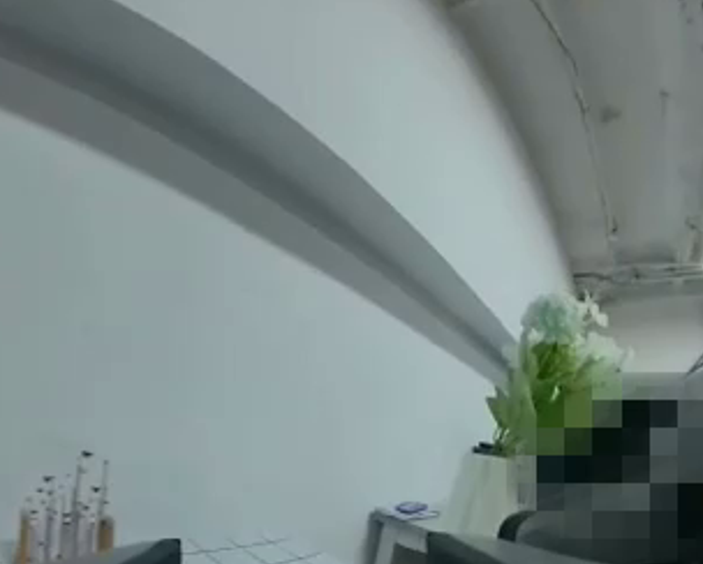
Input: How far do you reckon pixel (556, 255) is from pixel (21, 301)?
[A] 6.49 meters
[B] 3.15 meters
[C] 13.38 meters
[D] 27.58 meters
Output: [B] 3.15 meters
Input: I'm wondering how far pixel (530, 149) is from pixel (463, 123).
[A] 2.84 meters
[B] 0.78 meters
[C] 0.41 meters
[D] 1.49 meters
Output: [D] 1.49 meters
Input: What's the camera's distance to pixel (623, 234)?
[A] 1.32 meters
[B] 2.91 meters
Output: [B] 2.91 meters
